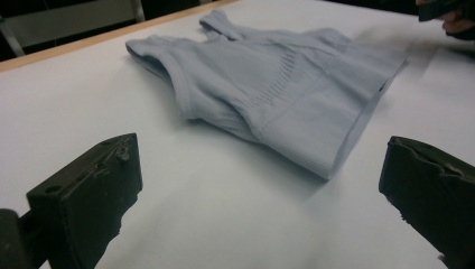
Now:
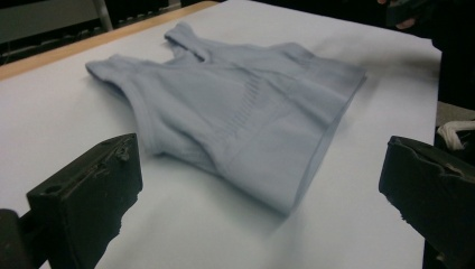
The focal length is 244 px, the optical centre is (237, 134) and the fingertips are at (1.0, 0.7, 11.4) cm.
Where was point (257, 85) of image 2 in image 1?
[292, 60]
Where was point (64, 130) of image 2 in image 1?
[104, 99]
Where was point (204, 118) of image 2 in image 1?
[239, 87]
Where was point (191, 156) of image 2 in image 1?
[225, 121]
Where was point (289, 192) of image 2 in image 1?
[327, 157]
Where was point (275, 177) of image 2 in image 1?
[312, 143]
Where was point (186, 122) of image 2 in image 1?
[222, 89]
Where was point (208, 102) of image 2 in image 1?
[244, 73]
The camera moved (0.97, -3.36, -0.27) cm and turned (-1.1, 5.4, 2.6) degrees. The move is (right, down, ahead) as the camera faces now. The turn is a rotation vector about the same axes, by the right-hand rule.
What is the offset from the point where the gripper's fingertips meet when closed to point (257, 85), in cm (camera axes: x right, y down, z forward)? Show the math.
Same point in image 1: (292, 60)
Lens distortion: small
Without the rotation = (292, 60) rotated by (1.1, -5.4, -2.6) degrees = (265, 54)
Disparity in y = 54 - 85 = -31 px
Pixels from centre = 54 - 134 = -80 px
Depth = (focal length * move down - pixels from centre * move ahead) / disparity = (244 * (-3.36) - (-80) * (-0.27)) / (-31) = (-819.84 - 21.6) / (-31) = -841.44 / (-31) = 27.1 cm
Right of the camera = (x - centre x) * depth / focal length = (257 - 237) * 27.1 / 244 = 2.2 cm
Down from the camera = (y - centre y) * depth / focal length = (85 - 134) * 27.1 / 244 = -5.4 cm
Offset = (right, down, depth) - fingertips = (2.2, -5.4, 27.1) - (1.0, 0.7, 11.4) = (1.2, -6.1, 15.7) cm
If I closed now, would that point be between the fingertips? no
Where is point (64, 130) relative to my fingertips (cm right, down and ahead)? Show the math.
Same point in image 1: (104, 99)
Lens distortion: small
Without the rotation = (104, 99) rotated by (1.1, -5.4, -2.6) degrees = (70, 99)
Disparity in y = 99 - 130 = -31 px
Pixels from centre = 99 - 134 = -35 px
Depth = (focal length * move down - pixels from centre * move ahead) / disparity = (244 * (-3.36) - (-35) * (-0.27)) / (-31) = (-819.84 - 9.45) / (-31) = -829.29 / (-31) = 26.8 cm
Right of the camera: about -19.3 cm
Down from the camera: about -0.5 cm
Offset = (right, down, depth) - fingertips = (-19.3, -0.5, 26.8) - (1.0, 0.7, 11.4) = (-20.3, -1.2, 15.4) cm
If I closed now, would that point be between the fingertips? no
